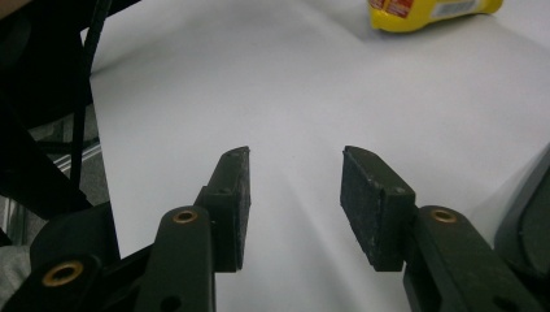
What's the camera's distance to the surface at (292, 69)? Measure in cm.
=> 23
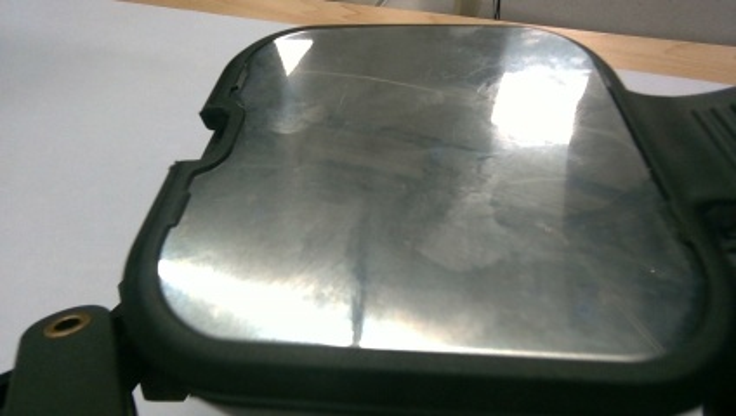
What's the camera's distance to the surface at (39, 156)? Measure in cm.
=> 20
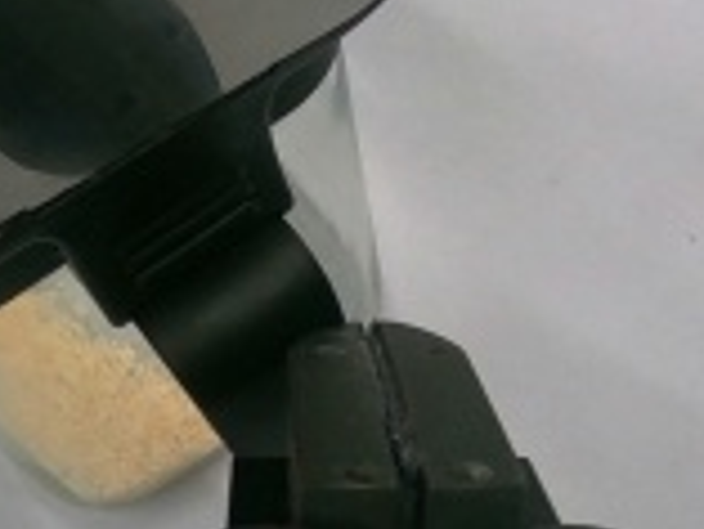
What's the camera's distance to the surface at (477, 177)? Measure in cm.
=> 19
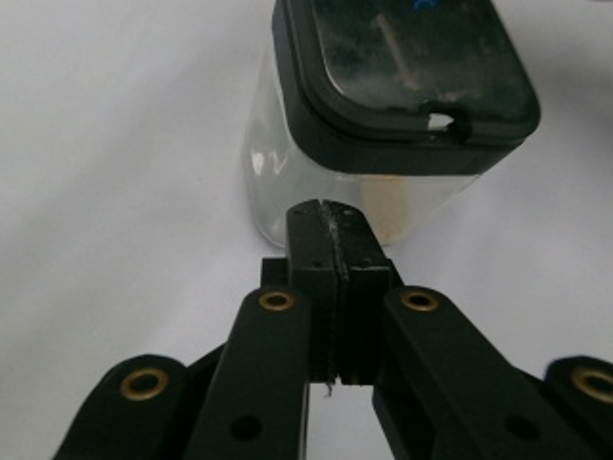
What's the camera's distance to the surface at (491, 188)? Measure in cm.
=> 23
